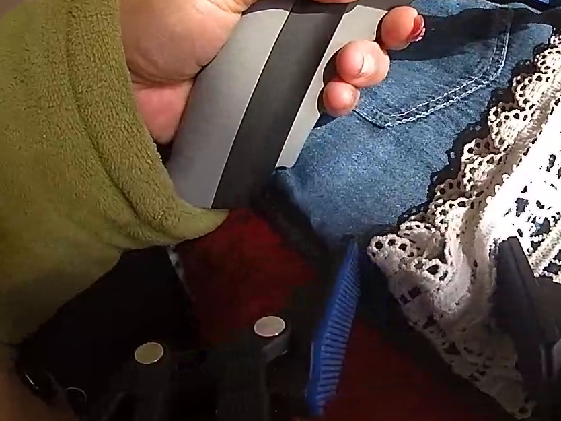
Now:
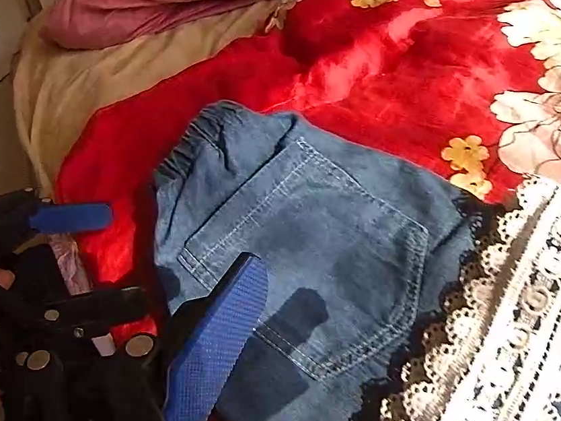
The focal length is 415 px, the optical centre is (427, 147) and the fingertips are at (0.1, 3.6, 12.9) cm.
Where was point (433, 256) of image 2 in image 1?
[520, 23]
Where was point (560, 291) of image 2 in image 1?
out of view
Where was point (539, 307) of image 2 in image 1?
out of view
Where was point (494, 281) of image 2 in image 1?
out of view
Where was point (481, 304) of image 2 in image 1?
out of view
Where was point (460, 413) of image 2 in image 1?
[555, 144]
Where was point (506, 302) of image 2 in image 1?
out of view
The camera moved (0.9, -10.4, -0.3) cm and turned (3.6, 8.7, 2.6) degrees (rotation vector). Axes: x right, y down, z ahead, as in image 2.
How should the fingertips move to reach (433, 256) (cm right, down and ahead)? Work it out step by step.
Same point in image 1: (520, 23)
Lens distortion: small
Corrected for the turn = (520, 23) rotated by (-3.6, -8.7, -2.6) degrees = (450, 51)
Parallax in y = 51 - 256 = -205 px
Pixels from centre = 51 - 147 = -96 px
Depth = (focal length × move down - pixels from centre × move ahead) / parallax = (415 × (-10.4) - (-96) × (-0.3)) / (-205) = (-4316 - 28.8) / (-205) = -4344.8 / (-205) = 21.2 cm
Right of the camera = (x - centre x) × depth / focal length = (433 - 427) × 21.2 / 415 = 0.3 cm
Down from the camera = (y - centre y) × depth / focal length = (256 - 147) × 21.2 / 415 = 5.6 cm
Offset = (right, down, depth) - fingertips = (0.3, 5.6, 21.2) - (0.1, 3.6, 12.9) = (0.2, 2.0, 8.3) cm
Between the fingers? no
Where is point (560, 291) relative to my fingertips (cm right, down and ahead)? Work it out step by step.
Same point in image 1: out of view, so can't triangulate
Depth by eye ≈ 17.7 cm
Right of the camera ≈ 6.2 cm
Down from the camera ≈ 6.7 cm
Offset = (right, down, depth) - fingertips = (6.2, 6.7, 17.7) - (0.1, 3.6, 12.9) = (6.1, 3.1, 4.8) cm
Between the fingers? no
